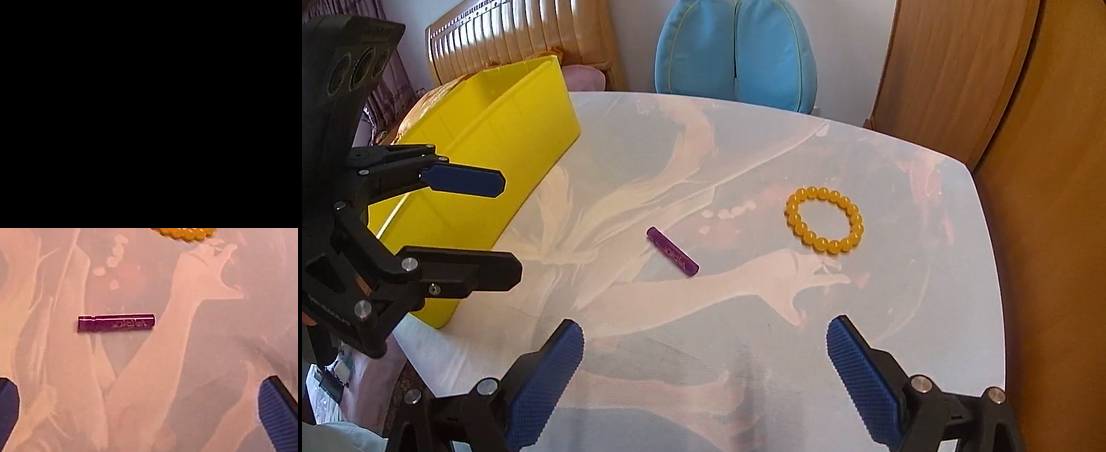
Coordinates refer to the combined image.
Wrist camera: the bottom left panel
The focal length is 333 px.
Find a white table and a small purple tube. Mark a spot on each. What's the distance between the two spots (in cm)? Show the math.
White table: at (11, 285), depth ≈ 26.2 cm
Small purple tube: at (116, 323), depth ≈ 25.3 cm
Gap across the image ≈ 9.4 cm
Depth gap = 26.2 − 25.3 = 0.9 cm
Straight-line distance = √(gap across the image² + depth gap²) = √(9.4² + 0.9²) = 9.4 cm
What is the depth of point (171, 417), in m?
0.225
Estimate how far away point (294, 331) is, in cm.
28.0
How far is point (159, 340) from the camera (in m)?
0.257
